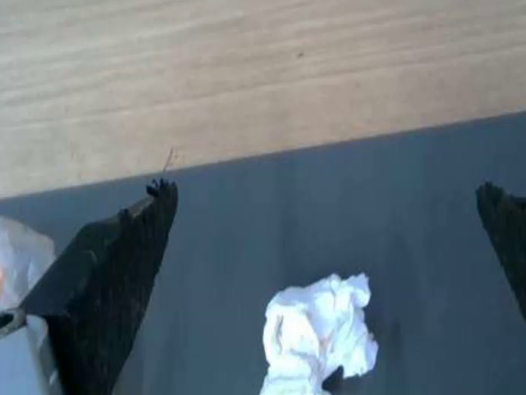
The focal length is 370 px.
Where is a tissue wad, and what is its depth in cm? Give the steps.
Position in the image: (318, 347)
Opposite edges: (264, 350), (378, 347)
Apparent size = √((378 - 264)² + (350 - 347)²) = 114 px
Physical size ≈ 4.8 cm
Distance from the camera = focal length · physical size / apparent size = 370 · 4.8 / 114 = 15.6 cm
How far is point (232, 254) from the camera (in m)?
0.19
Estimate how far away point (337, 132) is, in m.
0.21
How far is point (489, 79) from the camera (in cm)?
21.9
